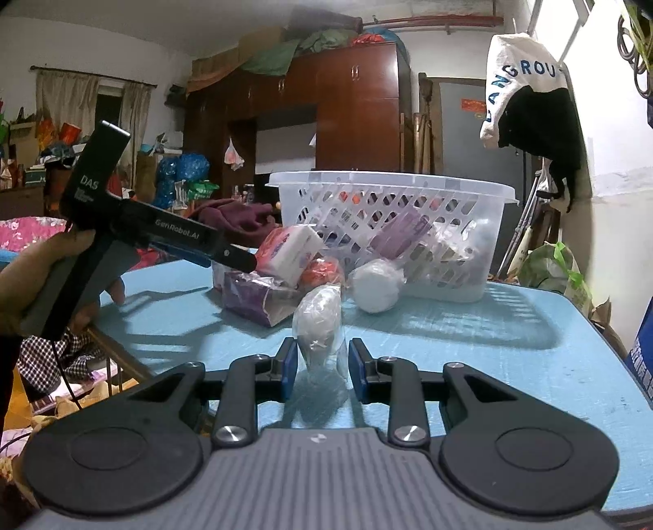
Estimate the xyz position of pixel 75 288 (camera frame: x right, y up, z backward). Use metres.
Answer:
(-0.200, -0.012, -0.185)

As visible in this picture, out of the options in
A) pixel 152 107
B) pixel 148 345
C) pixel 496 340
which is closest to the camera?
pixel 148 345

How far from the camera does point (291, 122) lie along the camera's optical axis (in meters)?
3.044

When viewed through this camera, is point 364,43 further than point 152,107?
No

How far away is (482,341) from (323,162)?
103.56 inches

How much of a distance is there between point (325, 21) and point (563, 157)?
2.713 m

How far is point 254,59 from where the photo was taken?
266.3 centimetres

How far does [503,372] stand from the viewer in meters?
0.169

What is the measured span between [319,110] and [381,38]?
0.955 m

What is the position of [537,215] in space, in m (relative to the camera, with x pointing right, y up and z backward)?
(1.258, 0.340, -1.444)

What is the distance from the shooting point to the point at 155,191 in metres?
3.197

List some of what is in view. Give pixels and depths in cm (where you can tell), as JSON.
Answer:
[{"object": "clear bag", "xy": [318, 322]}, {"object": "basket", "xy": [388, 186], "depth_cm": 28.9}]

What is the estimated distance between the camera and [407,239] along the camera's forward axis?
0.308 metres

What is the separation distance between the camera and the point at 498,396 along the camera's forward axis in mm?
69

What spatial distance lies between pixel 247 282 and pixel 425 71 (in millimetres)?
3247

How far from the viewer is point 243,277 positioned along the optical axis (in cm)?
25.1

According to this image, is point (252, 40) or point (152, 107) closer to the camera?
point (252, 40)

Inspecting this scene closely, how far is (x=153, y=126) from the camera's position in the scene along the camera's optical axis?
3.277 meters
